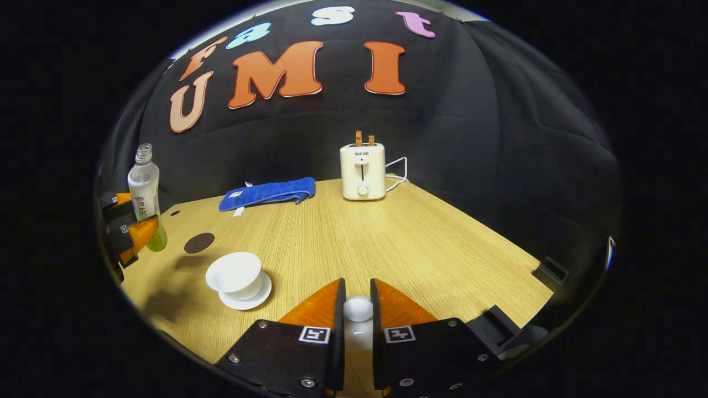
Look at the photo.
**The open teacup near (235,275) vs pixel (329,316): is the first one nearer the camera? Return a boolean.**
False

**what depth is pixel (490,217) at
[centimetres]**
Maybe 59.9 centimetres.

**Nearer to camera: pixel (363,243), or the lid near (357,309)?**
The lid near (357,309).

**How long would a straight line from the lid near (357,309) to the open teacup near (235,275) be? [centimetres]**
Straight line: 17.5 centimetres.

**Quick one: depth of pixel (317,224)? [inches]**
Roughly 16.0 inches from the viewpoint.

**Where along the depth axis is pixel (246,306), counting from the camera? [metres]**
Looks like 0.155 metres.

